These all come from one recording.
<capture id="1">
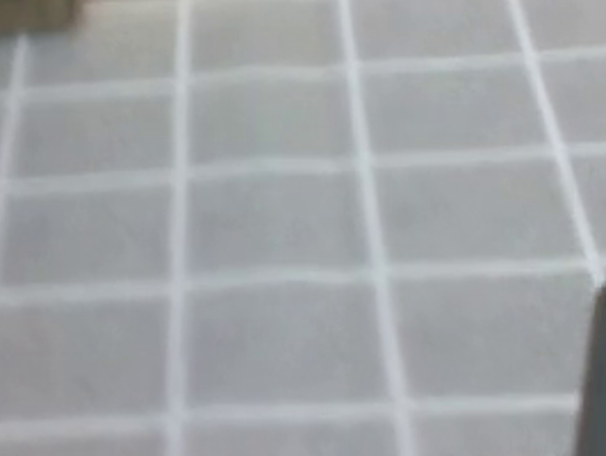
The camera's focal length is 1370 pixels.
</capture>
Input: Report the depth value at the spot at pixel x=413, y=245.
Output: around 33.3 cm
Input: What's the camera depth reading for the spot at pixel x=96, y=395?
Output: around 30.5 cm
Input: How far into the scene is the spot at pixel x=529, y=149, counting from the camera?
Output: around 35.6 cm
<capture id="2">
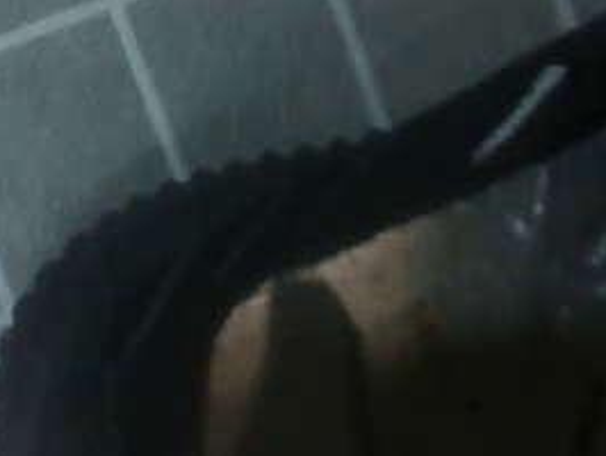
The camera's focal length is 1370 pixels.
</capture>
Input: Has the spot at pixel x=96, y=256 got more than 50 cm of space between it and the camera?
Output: nope
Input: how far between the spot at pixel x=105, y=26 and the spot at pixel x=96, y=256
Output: around 4.3 cm
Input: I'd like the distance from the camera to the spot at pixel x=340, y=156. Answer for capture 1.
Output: around 35.8 cm
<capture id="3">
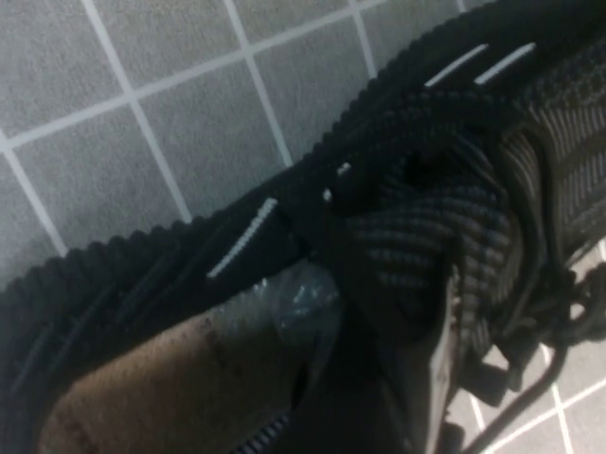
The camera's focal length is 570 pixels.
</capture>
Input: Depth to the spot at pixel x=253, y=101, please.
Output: around 18.6 cm
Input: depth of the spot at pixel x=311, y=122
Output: around 19.4 cm
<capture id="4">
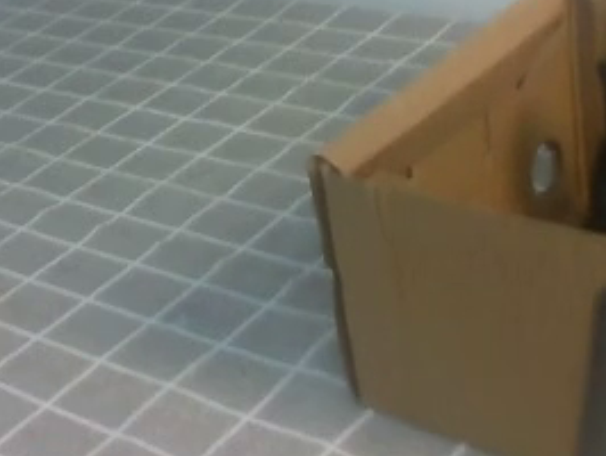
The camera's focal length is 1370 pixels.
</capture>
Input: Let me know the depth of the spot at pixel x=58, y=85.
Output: around 100.4 cm
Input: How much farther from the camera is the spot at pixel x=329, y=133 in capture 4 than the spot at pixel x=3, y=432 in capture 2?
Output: 61.7 cm
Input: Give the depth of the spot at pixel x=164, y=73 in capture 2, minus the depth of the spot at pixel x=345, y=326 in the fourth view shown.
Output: -36.1 cm
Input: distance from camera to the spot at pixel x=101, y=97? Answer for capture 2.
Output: around 25.1 cm
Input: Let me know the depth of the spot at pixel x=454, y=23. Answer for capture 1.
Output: around 39.7 cm
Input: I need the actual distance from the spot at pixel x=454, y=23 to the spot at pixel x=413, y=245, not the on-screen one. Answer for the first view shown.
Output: around 9.1 cm
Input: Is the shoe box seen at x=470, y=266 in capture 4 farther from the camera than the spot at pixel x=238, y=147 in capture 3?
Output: yep
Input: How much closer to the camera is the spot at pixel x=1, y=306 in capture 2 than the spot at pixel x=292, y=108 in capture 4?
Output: 65.0 cm
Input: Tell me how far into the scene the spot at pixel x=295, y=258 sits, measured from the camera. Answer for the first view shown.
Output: around 33.2 cm
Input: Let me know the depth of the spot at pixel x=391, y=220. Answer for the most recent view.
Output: around 56.9 cm
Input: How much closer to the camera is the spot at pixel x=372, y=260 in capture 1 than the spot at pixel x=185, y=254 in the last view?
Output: 43.6 cm
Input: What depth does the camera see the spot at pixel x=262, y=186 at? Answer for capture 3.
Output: around 18.5 cm
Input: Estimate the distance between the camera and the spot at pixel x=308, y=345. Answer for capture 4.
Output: around 67.5 cm
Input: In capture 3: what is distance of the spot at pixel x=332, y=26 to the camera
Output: around 18.9 cm
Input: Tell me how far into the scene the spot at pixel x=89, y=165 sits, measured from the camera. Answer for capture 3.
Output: around 17.5 cm
